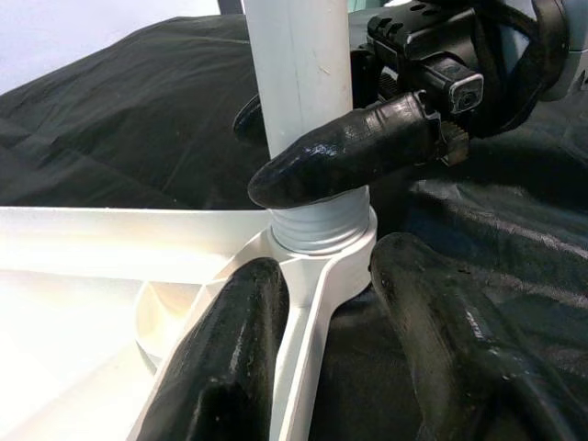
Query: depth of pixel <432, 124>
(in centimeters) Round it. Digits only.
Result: 13
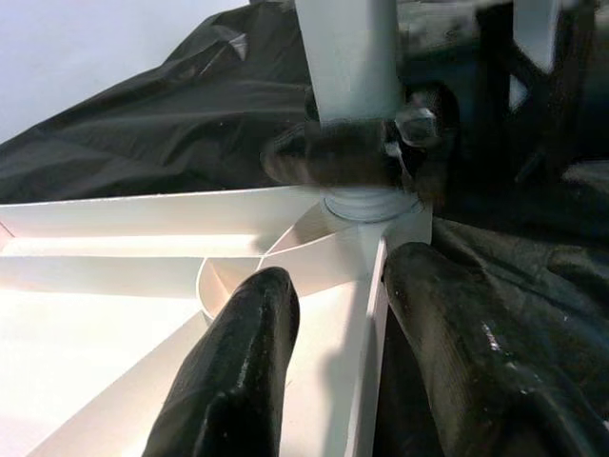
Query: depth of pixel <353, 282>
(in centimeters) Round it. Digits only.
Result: 17
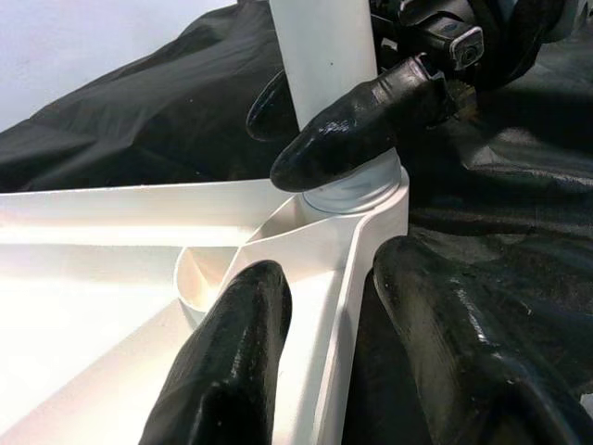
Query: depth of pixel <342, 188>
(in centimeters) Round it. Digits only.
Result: 16
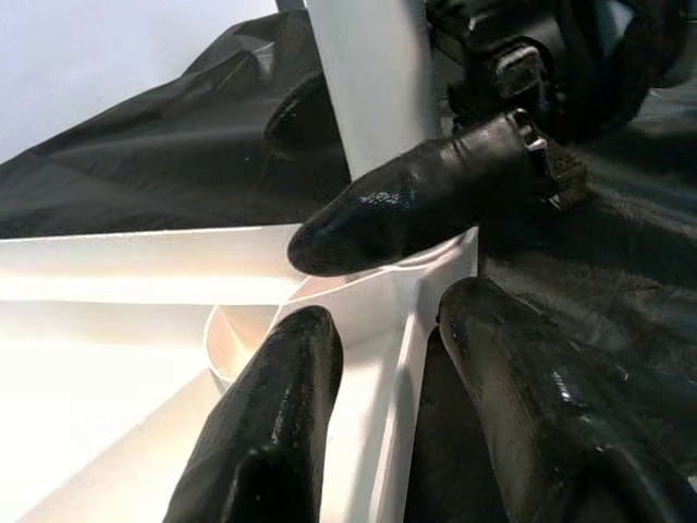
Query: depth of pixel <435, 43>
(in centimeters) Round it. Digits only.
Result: 13
